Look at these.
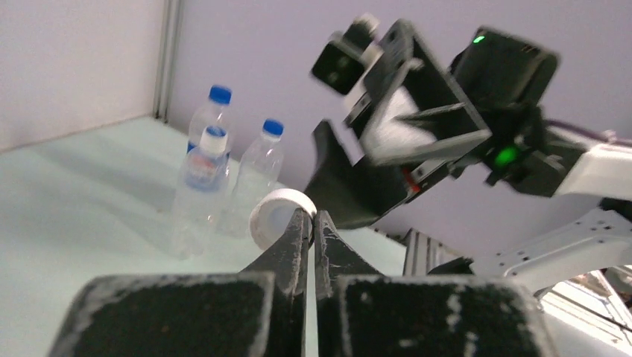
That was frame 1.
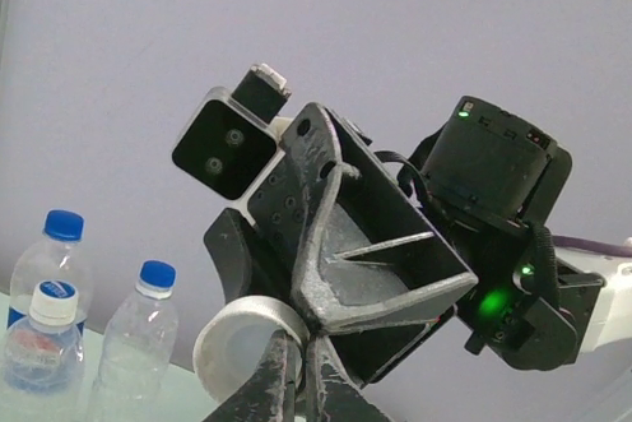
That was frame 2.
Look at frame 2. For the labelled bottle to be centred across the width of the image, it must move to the right.
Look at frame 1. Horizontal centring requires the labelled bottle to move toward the right.
